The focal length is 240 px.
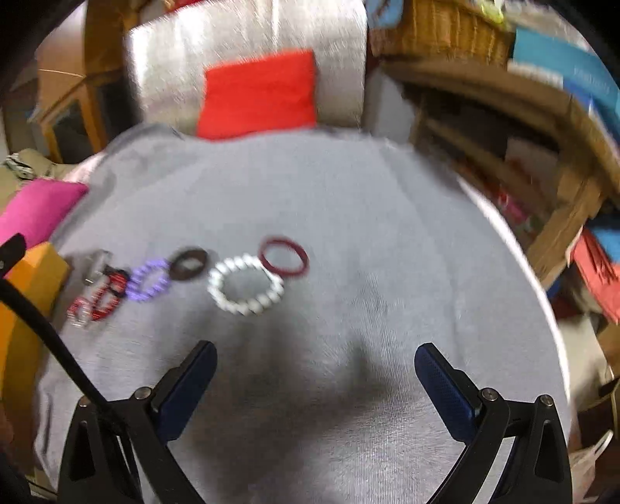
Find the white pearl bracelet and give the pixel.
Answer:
(244,285)

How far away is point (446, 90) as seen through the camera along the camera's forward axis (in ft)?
1.221

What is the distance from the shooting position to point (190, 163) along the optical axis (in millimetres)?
437

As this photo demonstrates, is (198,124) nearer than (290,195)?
No

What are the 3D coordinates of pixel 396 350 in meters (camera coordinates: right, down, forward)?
(0.064, 0.060, 0.169)

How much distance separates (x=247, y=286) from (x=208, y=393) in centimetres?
10.1

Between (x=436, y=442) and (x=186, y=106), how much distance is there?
117.2 cm

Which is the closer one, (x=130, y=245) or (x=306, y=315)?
(x=306, y=315)

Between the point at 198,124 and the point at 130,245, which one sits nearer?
the point at 130,245

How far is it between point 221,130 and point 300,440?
78.0 centimetres

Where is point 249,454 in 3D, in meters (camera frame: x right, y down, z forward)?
(-0.042, 0.118, 0.117)

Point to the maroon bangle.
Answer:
(285, 256)

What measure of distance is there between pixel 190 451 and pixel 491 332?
0.889 feet

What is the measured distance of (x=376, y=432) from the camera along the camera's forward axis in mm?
129

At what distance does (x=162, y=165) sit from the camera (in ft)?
1.433

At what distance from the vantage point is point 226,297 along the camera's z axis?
20.1 centimetres

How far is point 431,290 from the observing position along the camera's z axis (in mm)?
205

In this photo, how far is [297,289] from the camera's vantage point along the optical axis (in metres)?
0.209

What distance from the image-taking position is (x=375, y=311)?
0.193m
